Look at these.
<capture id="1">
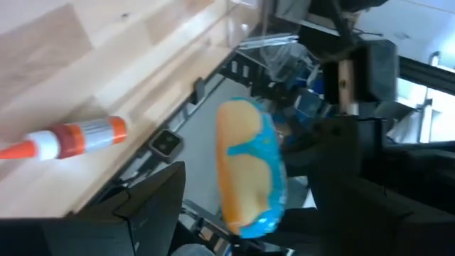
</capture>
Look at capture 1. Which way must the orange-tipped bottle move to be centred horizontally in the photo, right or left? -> right
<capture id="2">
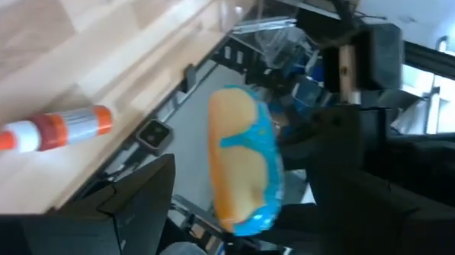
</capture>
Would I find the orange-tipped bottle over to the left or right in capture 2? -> left
